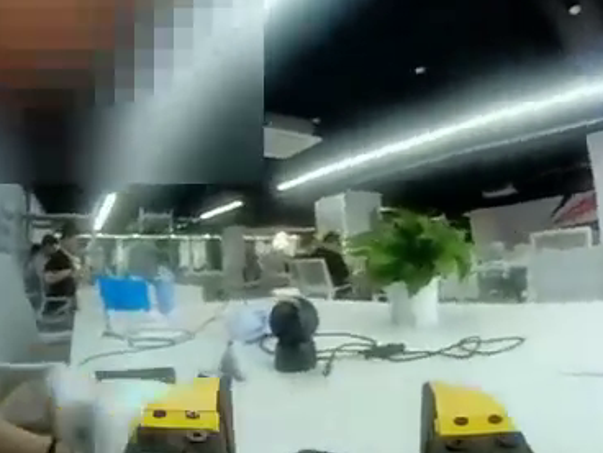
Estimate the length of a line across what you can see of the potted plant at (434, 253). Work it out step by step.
Physical size ≈ 26.3 cm
Edge pixels: (382, 286), (464, 235)
Apparent size = sqrt((464 - 382)^2 + (286 - 235)^2) = 97 px
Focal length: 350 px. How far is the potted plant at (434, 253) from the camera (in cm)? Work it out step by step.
Depth = focal length * physical size / apparent size = 350 * 26.3 / 97 = 94.9 cm
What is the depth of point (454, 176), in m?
5.142
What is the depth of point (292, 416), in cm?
39.8
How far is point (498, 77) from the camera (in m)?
3.064
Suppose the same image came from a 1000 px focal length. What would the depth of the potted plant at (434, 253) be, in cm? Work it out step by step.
Depth = focal length * physical size / apparent size = 1000 * 26.3 / 97 = 271.1 cm
